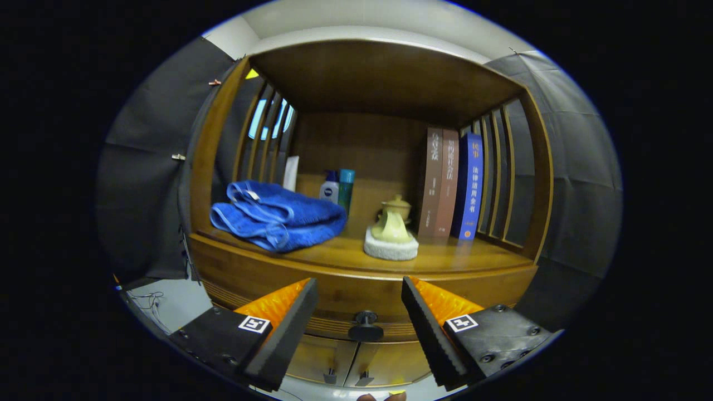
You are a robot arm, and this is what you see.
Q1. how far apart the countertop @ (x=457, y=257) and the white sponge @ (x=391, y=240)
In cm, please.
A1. 10.8

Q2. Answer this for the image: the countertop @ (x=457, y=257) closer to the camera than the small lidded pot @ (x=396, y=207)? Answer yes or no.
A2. Yes

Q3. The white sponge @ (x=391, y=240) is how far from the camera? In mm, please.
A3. 215

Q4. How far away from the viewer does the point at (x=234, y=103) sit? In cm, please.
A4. 74.4

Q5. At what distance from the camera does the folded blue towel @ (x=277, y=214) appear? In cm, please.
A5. 21.7

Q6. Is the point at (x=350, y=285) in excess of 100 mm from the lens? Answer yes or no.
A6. Yes

